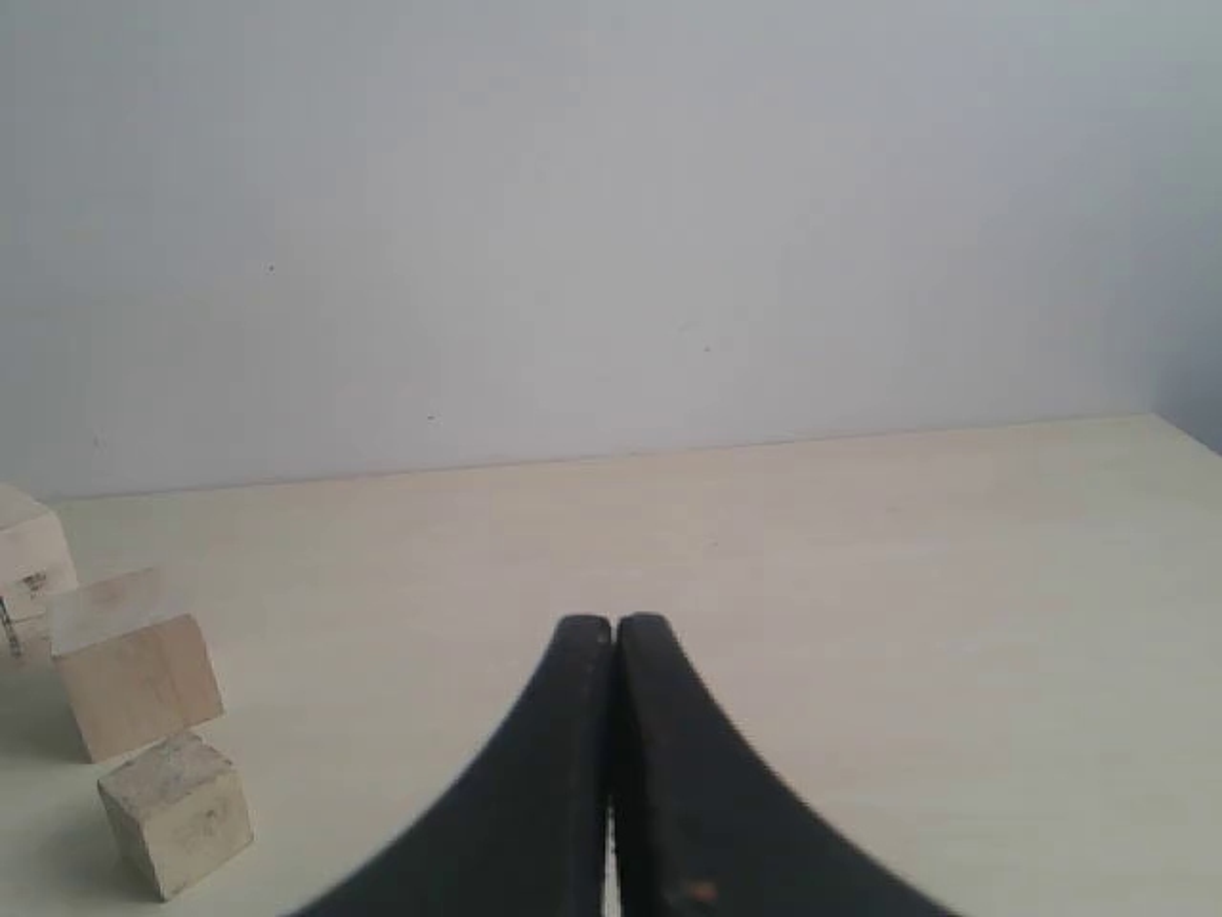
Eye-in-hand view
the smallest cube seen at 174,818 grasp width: 5.3 cm
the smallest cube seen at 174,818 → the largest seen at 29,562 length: 26.0 cm
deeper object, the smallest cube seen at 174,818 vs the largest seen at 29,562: the largest
